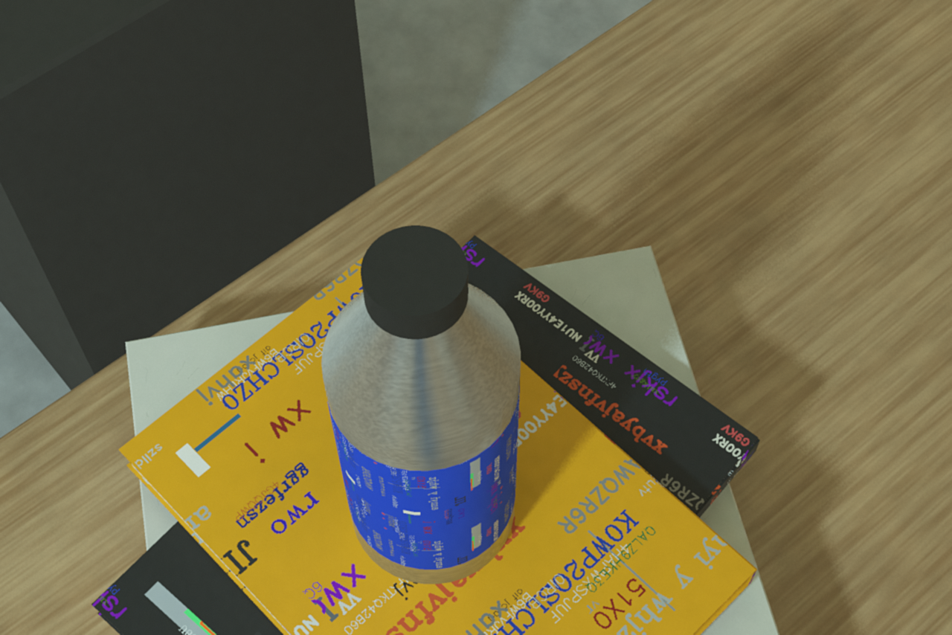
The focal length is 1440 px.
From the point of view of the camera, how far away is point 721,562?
532 millimetres

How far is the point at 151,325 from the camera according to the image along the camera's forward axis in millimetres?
1327

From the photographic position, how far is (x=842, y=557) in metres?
0.615

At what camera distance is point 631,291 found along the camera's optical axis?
624 mm

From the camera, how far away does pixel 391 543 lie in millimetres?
502

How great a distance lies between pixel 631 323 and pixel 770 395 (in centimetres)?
8.4

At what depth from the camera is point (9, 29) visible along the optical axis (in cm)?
103.5

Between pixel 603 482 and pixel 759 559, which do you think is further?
pixel 759 559

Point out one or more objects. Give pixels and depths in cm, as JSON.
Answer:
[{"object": "bottle", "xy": [425, 409], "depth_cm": 42.3}]

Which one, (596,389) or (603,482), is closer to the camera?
(603,482)

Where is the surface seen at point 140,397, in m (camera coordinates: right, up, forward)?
(-0.139, -0.033, 0.599)

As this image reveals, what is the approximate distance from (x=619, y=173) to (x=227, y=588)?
297 millimetres

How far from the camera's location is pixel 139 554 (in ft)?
2.026

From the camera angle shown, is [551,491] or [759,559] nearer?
[551,491]

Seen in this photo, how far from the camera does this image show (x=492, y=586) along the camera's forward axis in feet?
1.733

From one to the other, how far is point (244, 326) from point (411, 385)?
21.4cm

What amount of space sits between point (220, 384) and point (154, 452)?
37 millimetres

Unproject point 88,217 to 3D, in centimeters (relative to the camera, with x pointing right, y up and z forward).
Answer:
(-31.2, 8.0, 116.0)
